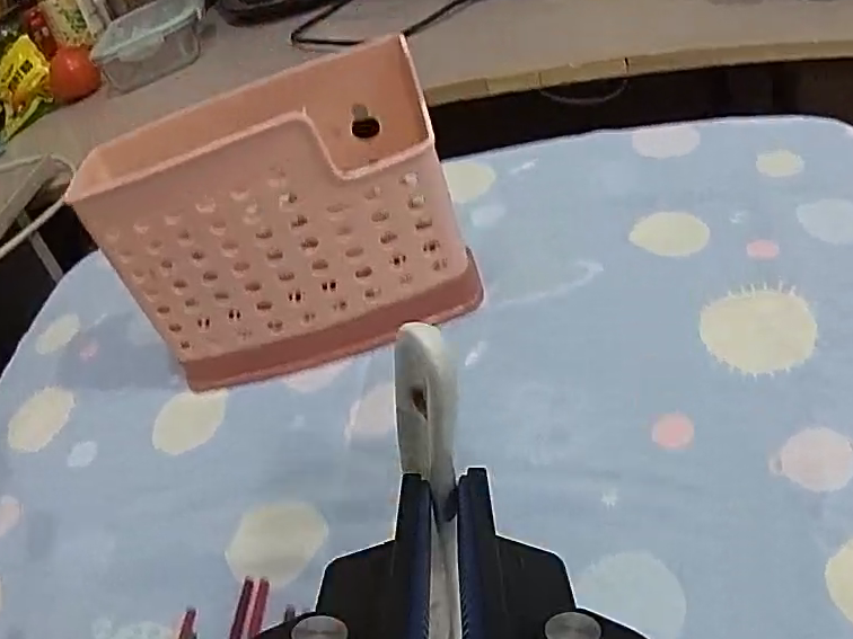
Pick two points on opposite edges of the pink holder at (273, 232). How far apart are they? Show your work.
True size ≈ 16.2 cm
Opposite edges: (227, 92), (329, 363)
Apparent size = √((329 - 227)² + (363 - 92)²) = 290 px
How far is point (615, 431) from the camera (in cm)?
30.9
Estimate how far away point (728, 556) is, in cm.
25.0
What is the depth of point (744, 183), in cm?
42.1
